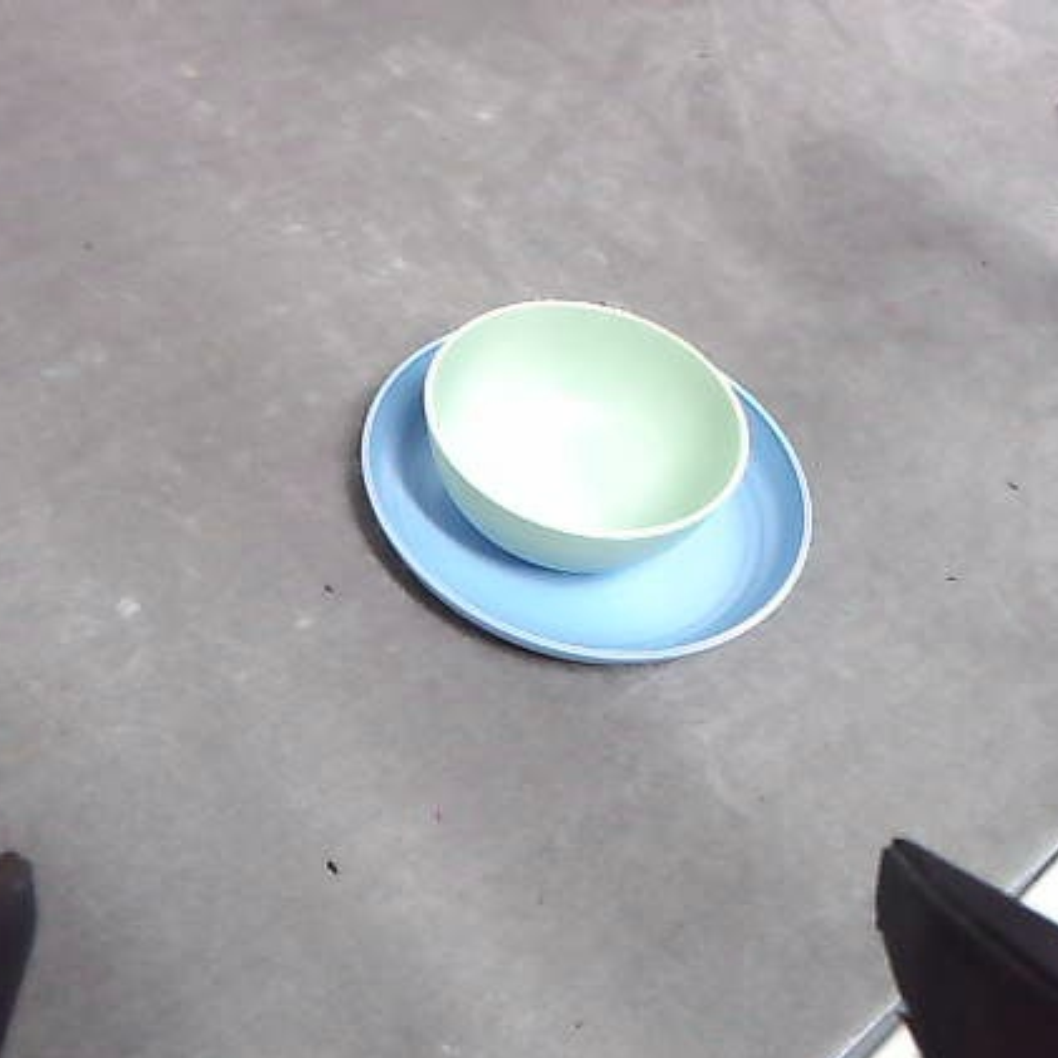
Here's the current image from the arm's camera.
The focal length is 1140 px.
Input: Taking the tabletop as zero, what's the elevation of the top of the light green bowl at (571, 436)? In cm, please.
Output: About 5.2 centimetres.
